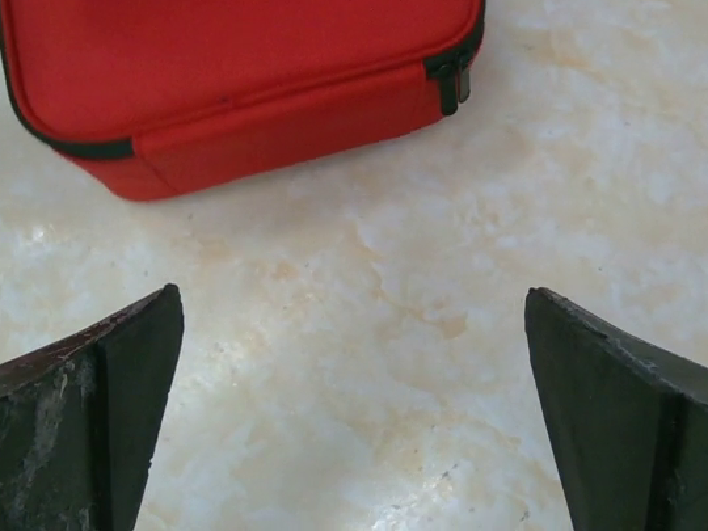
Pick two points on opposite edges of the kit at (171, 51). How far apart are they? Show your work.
Real span ≈ 24.7 cm
Endpoints: (1, 51), (476, 51)
Span in the image = 476 - 1 = 475 px
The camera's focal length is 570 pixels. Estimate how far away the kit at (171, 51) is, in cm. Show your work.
Depth = focal length * real span / span in the image = 570 * 24.7 / 475 = 29.6 cm
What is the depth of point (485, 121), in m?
0.389
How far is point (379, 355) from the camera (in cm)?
35.4
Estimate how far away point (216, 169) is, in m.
0.329
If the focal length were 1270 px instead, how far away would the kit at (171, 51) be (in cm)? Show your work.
Depth = focal length * real span / span in the image = 1270 * 24.7 / 475 = 66.0 cm
